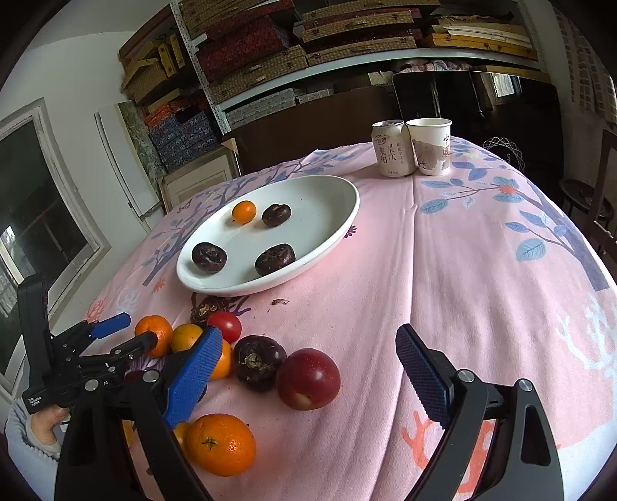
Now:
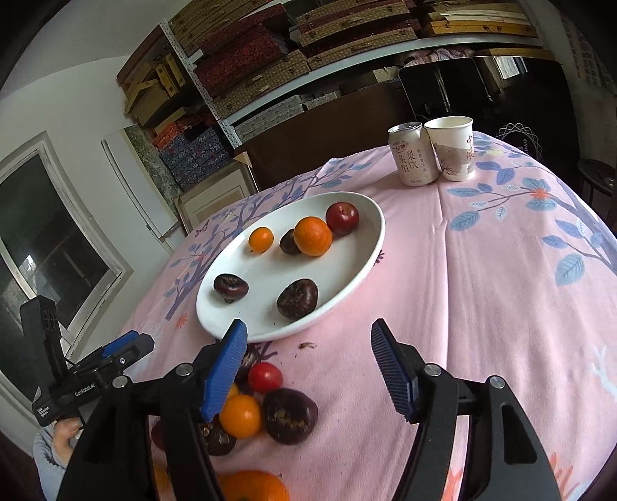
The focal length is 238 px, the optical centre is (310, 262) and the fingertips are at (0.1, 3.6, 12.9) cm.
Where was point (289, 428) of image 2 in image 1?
[258, 372]
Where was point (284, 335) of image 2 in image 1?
[260, 285]
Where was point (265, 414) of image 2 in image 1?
[236, 358]
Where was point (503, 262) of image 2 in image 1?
[466, 240]
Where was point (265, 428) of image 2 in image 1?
[235, 371]
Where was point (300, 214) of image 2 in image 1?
[283, 191]
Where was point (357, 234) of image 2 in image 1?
[333, 211]
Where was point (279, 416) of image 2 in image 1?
[249, 360]
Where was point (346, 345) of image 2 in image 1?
[316, 300]
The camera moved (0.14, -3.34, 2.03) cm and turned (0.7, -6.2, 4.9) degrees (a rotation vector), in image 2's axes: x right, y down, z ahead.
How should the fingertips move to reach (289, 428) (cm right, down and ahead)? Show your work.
Same point in image 1: (258, 372)
Lens distortion: too large to triangulate
Depth ≈ 13.4 cm
Right of the camera ≈ -1.4 cm
Down from the camera ≈ 11.4 cm
Offset = (right, down, depth) - fingertips = (-1.4, 11.4, 13.4) - (0.1, 3.6, 12.9) = (-1.5, 7.8, 0.5) cm
Between the fingers? no
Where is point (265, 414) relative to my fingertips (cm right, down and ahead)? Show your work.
Same point in image 1: (236, 358)
Lens distortion: too large to triangulate
Depth ≈ 14.7 cm
Right of the camera ≈ -3.2 cm
Down from the camera ≈ 11.1 cm
Offset = (right, down, depth) - fingertips = (-3.2, 11.1, 14.7) - (0.1, 3.6, 12.9) = (-3.3, 7.5, 1.8) cm
Between the fingers? no
